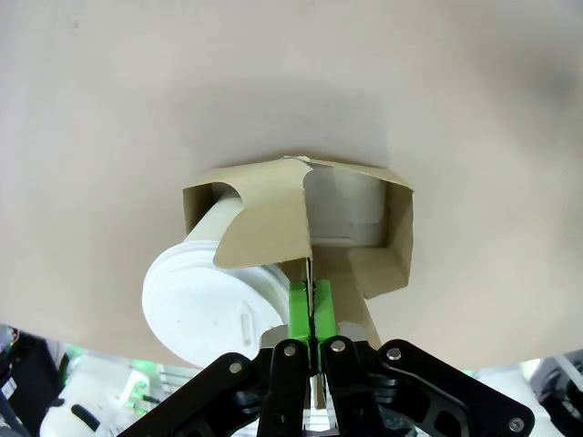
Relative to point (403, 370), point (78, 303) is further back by 11.2 inches.
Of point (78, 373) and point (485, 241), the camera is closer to point (485, 241).
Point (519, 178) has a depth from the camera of 12.3 inches.
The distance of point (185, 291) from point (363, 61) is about 10.1 inches.
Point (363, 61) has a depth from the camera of 11.3 inches.
